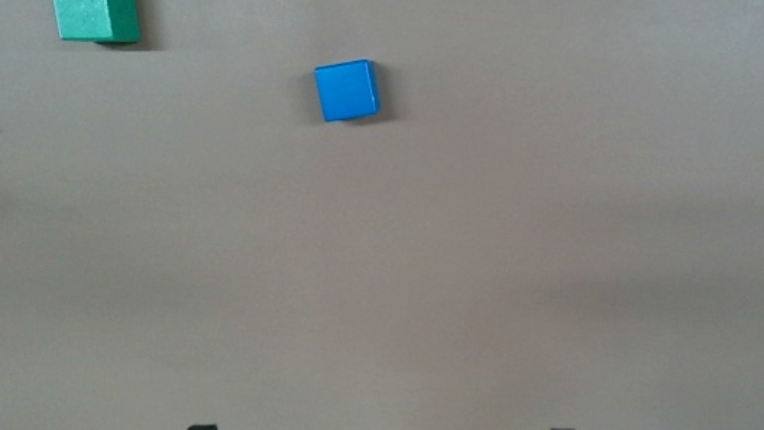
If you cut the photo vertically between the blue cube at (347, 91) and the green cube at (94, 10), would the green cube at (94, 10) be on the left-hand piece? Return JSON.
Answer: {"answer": "yes"}
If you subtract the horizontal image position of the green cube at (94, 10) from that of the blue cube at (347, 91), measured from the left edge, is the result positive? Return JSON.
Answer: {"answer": "yes"}
